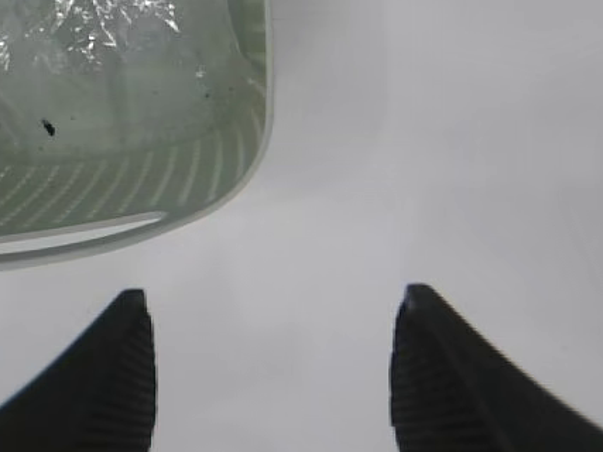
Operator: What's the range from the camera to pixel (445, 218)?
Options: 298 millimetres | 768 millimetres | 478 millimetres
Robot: 298 millimetres
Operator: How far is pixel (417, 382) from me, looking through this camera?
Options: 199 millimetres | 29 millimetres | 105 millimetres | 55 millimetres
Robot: 105 millimetres
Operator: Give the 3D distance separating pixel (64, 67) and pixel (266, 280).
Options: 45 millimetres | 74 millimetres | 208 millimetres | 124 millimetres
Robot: 124 millimetres
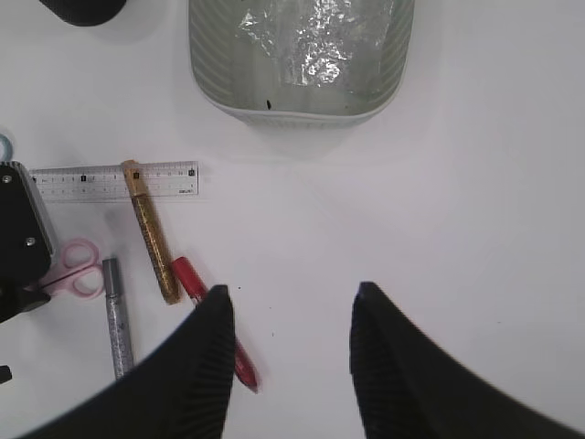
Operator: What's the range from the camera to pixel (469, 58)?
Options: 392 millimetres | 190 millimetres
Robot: 392 millimetres
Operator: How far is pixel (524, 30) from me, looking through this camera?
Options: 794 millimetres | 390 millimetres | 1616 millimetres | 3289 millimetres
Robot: 390 millimetres
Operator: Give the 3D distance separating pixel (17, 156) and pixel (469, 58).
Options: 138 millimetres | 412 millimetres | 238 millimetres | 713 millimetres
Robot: 412 millimetres
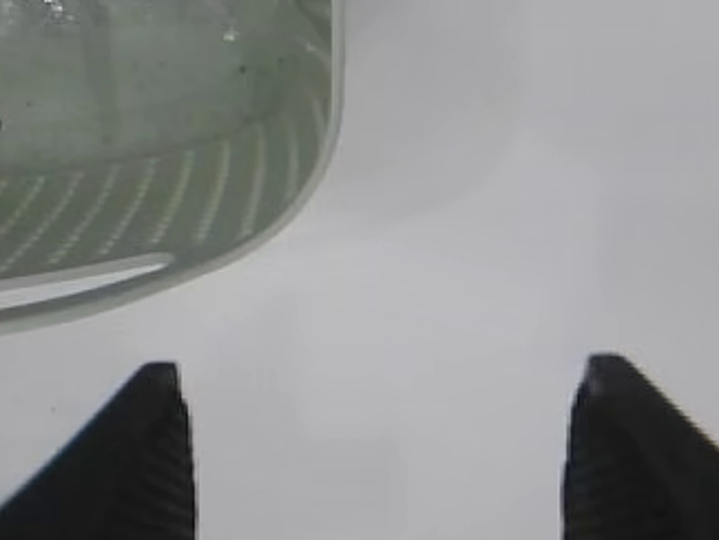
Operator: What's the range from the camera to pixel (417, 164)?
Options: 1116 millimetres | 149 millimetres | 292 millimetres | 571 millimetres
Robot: 292 millimetres
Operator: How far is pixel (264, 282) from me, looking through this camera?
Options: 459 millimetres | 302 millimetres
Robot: 302 millimetres
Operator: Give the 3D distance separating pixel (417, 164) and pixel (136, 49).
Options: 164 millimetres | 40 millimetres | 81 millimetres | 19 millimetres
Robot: 81 millimetres
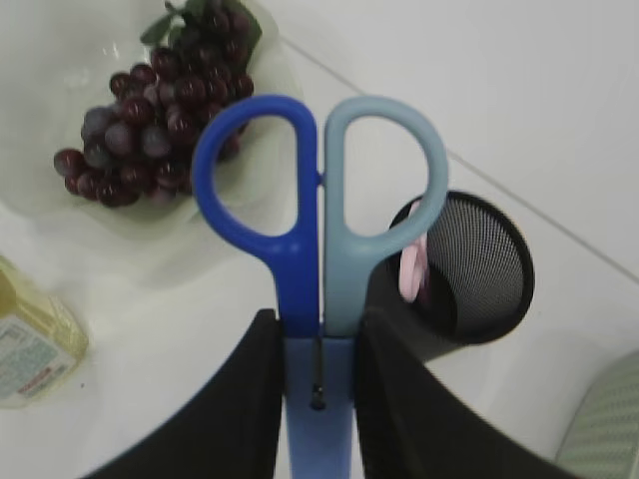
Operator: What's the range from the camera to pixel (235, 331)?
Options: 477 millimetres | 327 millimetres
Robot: 327 millimetres
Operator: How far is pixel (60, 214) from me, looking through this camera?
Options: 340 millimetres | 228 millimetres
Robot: 340 millimetres
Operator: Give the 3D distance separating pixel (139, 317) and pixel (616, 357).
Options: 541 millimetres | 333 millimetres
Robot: 333 millimetres
